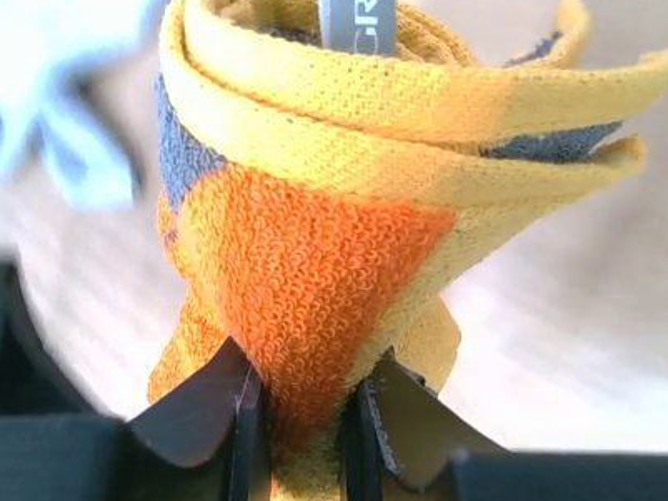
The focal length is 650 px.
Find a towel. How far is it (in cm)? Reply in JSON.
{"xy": [338, 182], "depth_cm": 7.8}
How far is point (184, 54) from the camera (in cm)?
8.8
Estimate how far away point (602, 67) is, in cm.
23.8
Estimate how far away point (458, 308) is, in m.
0.277
